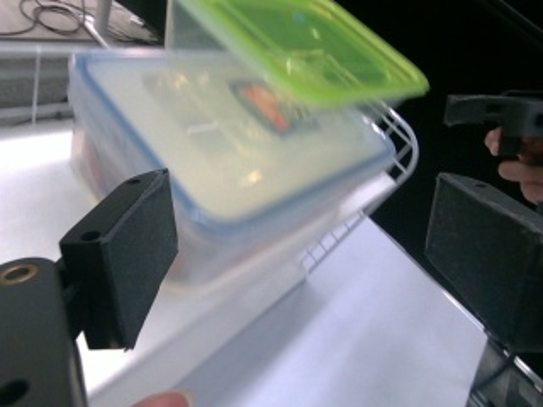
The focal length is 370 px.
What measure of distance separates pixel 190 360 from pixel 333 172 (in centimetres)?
25.9

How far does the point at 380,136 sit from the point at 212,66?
0.447ft

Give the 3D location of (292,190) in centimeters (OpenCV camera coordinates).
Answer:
(1.1, -0.6, 18.4)

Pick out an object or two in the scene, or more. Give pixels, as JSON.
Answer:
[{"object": "green-lidded box", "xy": [304, 46]}]

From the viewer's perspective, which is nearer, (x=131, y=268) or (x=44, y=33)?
(x=131, y=268)

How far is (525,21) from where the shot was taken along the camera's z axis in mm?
833

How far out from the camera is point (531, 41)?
2.719 feet

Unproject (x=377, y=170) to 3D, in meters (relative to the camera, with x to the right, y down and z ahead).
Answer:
(0.075, -0.023, 0.257)

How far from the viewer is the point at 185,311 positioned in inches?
7.42

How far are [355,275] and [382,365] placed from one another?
138 mm

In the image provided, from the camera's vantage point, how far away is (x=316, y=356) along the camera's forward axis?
0.45 metres

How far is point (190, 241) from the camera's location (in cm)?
15.3

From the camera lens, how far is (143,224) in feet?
0.28

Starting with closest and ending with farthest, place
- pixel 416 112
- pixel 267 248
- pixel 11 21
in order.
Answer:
pixel 267 248
pixel 416 112
pixel 11 21

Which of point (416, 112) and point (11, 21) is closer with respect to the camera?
point (416, 112)

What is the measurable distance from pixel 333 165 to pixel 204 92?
0.08 metres

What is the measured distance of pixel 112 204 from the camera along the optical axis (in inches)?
3.32

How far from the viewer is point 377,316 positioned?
53.9 cm
